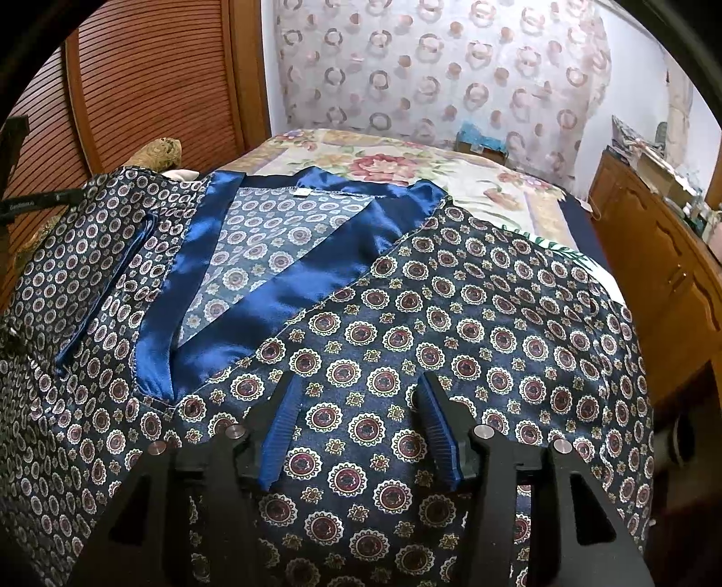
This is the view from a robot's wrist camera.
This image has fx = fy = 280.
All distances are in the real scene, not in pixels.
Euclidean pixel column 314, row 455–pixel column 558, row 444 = 0.098 m
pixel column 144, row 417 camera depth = 0.117 m
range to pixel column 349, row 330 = 0.153 m
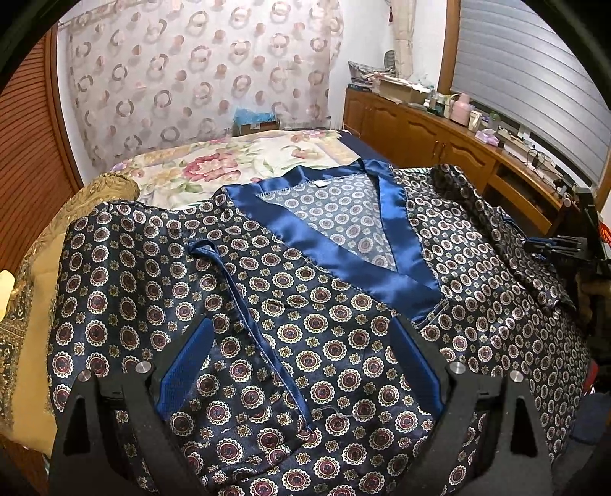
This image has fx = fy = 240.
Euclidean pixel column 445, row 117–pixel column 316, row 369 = 1.802 m
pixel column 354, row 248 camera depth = 0.217 m
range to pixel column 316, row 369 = 0.140 m
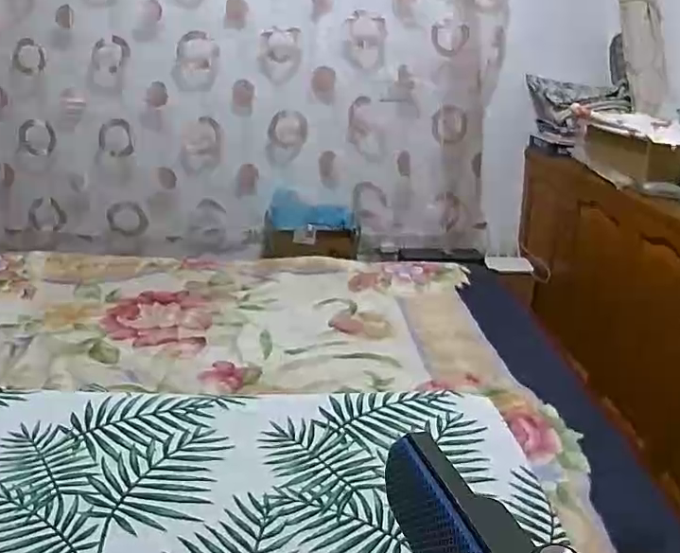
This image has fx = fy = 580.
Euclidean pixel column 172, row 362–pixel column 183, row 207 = 1.201 m
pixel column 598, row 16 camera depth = 2.033 m
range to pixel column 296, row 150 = 2.088 m
